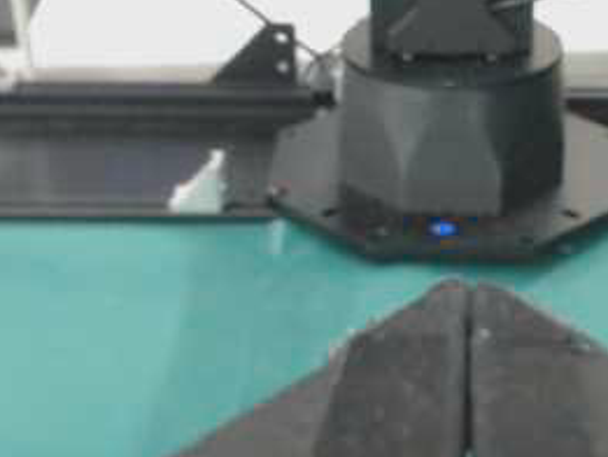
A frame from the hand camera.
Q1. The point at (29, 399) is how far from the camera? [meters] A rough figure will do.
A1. 0.68 meters

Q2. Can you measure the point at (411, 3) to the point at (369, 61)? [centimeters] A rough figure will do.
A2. 4 centimeters

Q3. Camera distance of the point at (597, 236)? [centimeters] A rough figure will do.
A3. 80 centimeters

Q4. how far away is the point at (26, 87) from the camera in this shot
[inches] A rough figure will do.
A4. 38 inches

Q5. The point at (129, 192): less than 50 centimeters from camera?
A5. No

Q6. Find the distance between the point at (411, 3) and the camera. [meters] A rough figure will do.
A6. 0.75 meters

